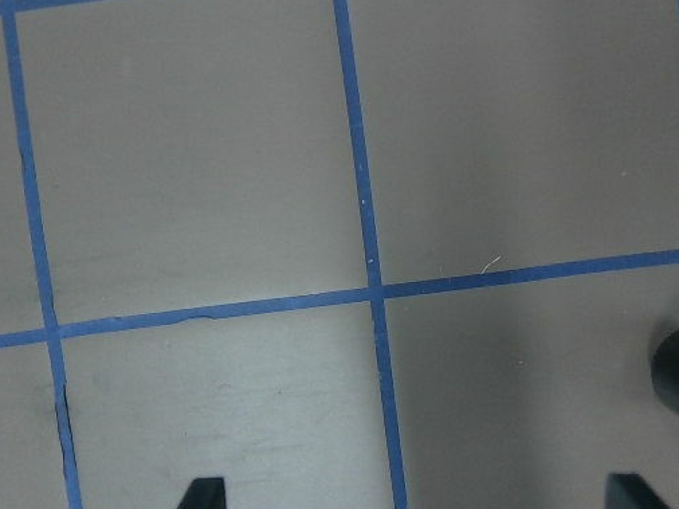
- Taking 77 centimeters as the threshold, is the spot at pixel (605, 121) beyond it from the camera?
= No.
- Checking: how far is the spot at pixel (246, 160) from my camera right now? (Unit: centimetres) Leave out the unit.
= 45.6
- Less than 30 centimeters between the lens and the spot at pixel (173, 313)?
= No.
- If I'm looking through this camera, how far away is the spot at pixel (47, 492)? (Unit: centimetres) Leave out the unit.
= 47.2
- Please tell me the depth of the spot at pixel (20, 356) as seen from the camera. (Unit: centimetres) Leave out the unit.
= 47.0
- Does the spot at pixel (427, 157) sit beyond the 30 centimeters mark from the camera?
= Yes.
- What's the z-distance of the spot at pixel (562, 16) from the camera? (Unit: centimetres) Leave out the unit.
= 43.9
